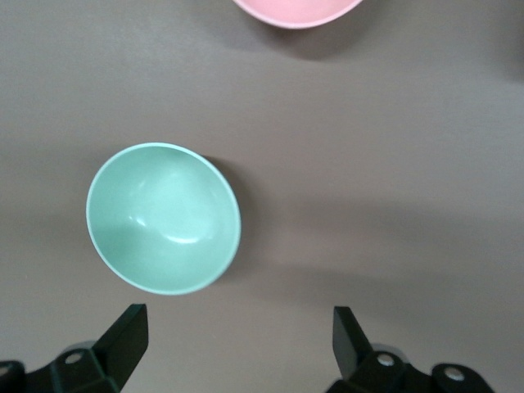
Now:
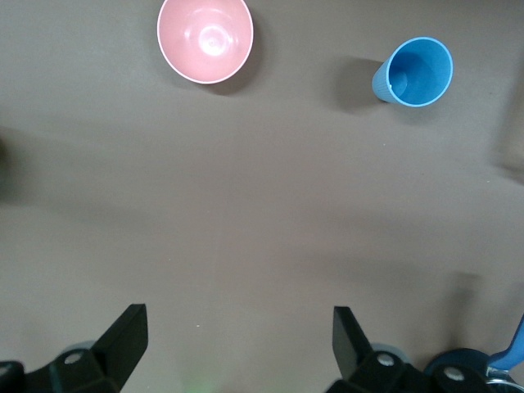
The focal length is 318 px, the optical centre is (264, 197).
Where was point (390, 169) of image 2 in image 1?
out of view
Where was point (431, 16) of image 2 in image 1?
out of view
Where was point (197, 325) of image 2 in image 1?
out of view
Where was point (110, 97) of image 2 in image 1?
[115, 70]
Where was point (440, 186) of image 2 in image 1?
out of view
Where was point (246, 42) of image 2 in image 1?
out of view
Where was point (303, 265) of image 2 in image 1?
[439, 350]
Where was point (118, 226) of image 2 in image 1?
hidden
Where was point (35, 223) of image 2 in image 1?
[1, 277]
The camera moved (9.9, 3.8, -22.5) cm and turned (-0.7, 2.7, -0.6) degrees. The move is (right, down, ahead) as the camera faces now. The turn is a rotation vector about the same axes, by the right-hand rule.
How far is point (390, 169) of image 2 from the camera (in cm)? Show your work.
In image 1: out of view, so can't triangulate
Depth ≈ 52.5 cm
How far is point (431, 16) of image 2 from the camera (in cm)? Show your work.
In image 1: out of view, so can't triangulate
Depth ≈ 47.2 cm
